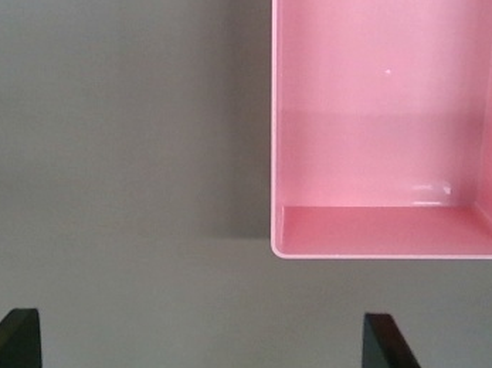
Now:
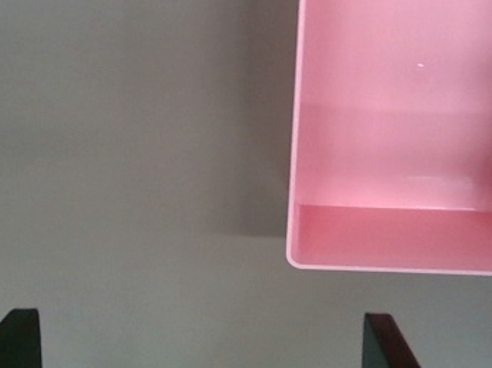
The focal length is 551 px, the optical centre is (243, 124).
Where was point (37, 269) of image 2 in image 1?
[40, 278]
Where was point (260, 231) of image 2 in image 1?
[249, 233]
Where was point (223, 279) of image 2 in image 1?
[216, 281]
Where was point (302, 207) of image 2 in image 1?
[287, 207]
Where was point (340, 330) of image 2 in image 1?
[330, 329]
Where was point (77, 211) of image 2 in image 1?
[78, 219]
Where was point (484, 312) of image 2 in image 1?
[464, 305]
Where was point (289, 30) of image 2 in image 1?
[268, 43]
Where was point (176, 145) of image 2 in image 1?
[169, 153]
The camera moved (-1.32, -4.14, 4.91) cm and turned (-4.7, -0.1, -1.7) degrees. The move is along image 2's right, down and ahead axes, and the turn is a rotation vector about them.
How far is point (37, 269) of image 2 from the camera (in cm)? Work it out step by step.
In image 1: (40, 278)
Lens distortion: small
With the camera's turn undone = (40, 278) rotated by (4.7, 0.1, 1.7) degrees = (41, 224)
Disparity in y = 224 - 269 = -45 px
Pixels from centre = 224 - 124 = 100 px
Depth = (focal length * move down - pixels from centre * move ahead) / disparity = (551 * (-4.14) - 100 * 4.91) / (-45) = (-2281.14 - 491) / (-45) = -2772.14 / (-45) = 61.6 cm
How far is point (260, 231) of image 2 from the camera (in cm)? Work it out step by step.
In image 1: (249, 233)
Lens distortion: small
With the camera's turn undone = (249, 233) rotated by (4.7, 0.1, 1.7) degrees = (247, 187)
Disparity in y = 187 - 231 = -44 px
Pixels from centre = 187 - 124 = 63 px
Depth = (focal length * move down - pixels from centre * move ahead) / disparity = (551 * (-4.14) - 63 * 4.91) / (-44) = (-2281.14 - 309.33) / (-44) = -2590.47 / (-44) = 58.9 cm
